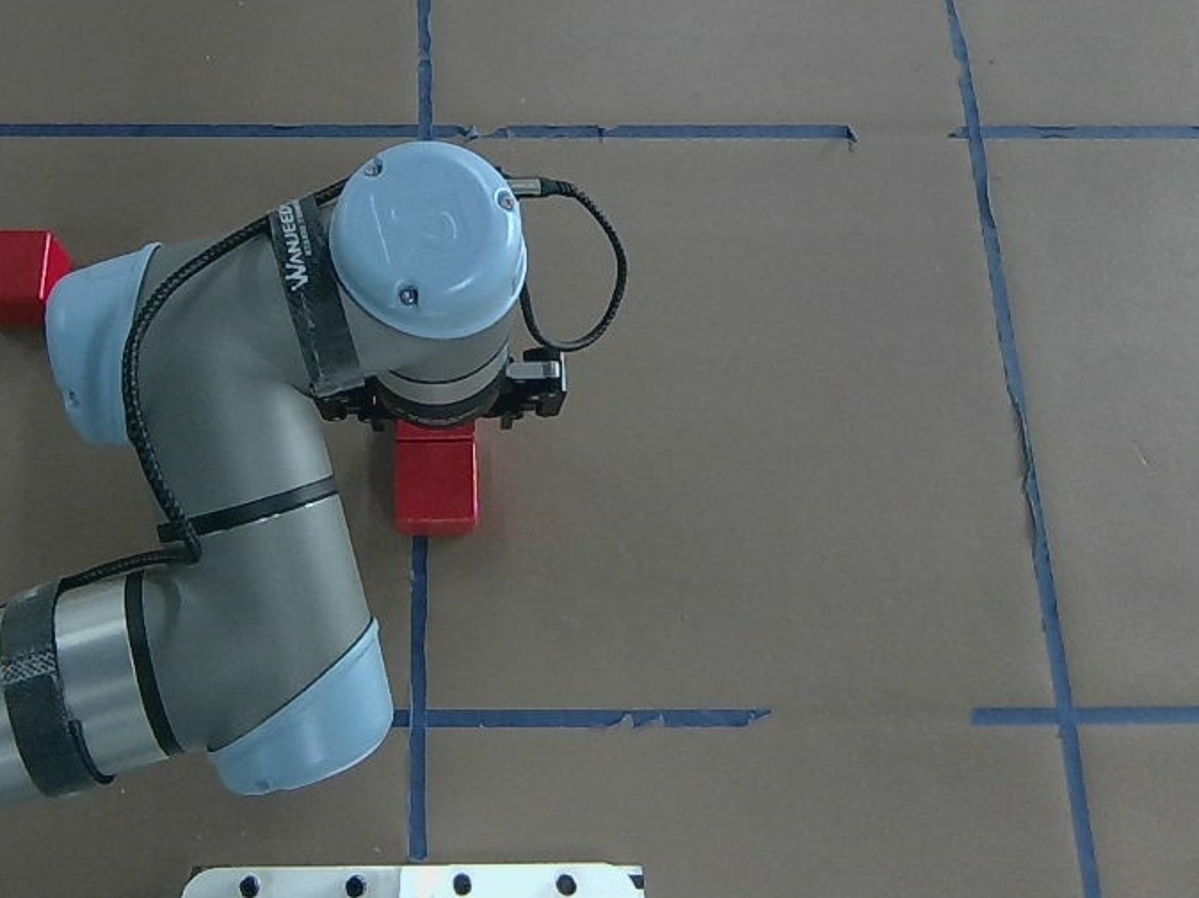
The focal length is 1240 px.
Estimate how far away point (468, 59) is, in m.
0.922
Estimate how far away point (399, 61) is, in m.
0.921
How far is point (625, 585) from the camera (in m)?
0.788
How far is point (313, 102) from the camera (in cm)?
90.4
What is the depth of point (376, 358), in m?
0.508
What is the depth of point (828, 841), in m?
0.735
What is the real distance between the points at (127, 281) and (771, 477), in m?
0.485
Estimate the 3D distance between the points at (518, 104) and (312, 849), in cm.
51.0
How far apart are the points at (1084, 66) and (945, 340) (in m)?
0.251
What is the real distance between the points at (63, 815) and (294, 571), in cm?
36.0
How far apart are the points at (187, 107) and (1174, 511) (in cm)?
72.0
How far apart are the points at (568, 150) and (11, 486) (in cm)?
44.2
